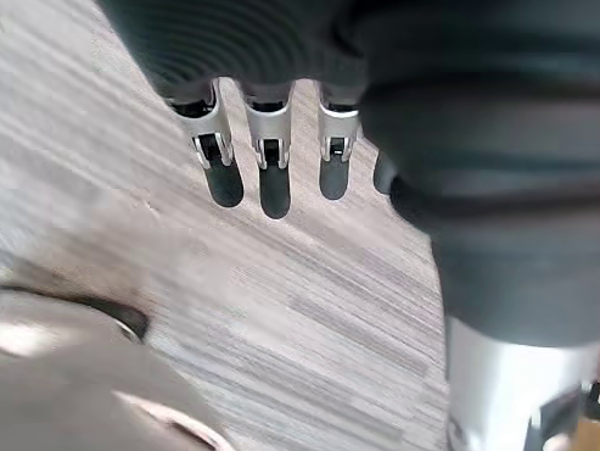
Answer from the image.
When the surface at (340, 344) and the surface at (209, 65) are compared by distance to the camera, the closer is the surface at (209, 65).
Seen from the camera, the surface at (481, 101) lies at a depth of 0.052 m.
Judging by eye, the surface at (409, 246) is 0.681 m from the camera.
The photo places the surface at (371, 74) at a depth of 0.063 m.
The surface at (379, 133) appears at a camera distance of 0.067 m.
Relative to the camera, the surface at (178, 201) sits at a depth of 0.533 m.
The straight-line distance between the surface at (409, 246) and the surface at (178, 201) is 0.413 m.
